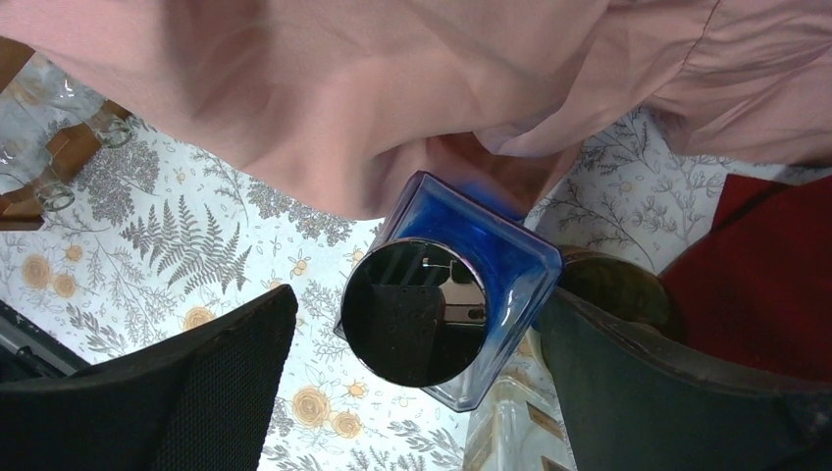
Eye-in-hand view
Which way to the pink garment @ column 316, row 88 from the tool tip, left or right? Left.
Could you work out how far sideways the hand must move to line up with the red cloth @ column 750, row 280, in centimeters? 22.3 centimeters right.
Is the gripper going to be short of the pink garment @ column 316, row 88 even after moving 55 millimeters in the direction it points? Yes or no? No.
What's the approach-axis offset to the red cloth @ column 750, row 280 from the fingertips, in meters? 0.079 meters.
